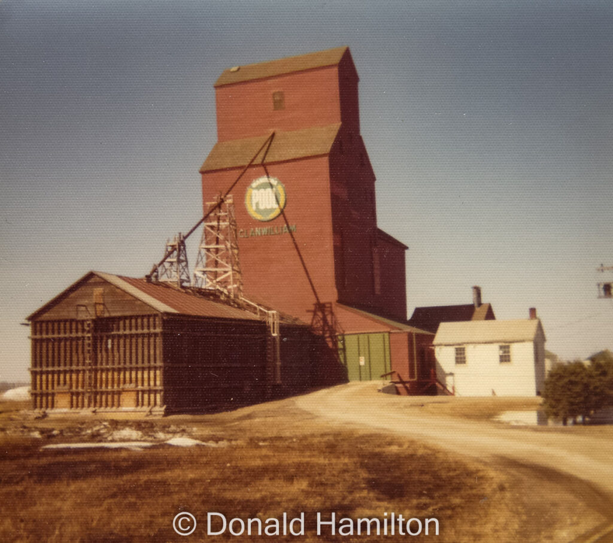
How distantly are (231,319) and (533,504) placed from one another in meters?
22.9

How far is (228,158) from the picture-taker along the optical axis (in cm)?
4781

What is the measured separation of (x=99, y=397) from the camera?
30.7m

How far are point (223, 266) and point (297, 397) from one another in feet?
40.3

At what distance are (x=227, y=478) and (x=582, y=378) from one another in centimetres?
1368

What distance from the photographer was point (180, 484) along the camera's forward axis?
1509 centimetres

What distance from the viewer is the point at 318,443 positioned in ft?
66.9

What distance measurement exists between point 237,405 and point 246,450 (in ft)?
48.2

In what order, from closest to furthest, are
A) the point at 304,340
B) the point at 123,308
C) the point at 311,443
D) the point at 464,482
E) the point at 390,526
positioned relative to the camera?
1. the point at 390,526
2. the point at 464,482
3. the point at 311,443
4. the point at 123,308
5. the point at 304,340

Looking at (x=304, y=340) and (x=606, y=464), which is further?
(x=304, y=340)

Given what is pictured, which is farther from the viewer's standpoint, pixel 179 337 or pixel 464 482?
pixel 179 337

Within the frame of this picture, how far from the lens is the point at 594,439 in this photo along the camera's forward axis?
1888 cm

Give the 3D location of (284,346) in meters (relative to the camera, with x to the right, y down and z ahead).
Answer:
(-1.28, 4.41, 40.06)

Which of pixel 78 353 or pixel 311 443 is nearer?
pixel 311 443

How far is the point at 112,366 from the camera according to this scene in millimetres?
30594

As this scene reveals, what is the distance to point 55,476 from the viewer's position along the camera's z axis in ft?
52.6

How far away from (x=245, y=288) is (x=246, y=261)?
5.84 ft

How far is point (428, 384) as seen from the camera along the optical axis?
42219 millimetres

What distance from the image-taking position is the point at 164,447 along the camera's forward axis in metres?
20.0

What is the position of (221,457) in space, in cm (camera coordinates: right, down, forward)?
(-226, 495, 1828)

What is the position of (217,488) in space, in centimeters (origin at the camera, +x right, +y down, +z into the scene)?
(-194, 470, 1484)

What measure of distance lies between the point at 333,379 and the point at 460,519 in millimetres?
31502

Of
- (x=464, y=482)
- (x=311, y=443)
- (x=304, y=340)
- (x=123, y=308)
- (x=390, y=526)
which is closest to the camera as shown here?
(x=390, y=526)
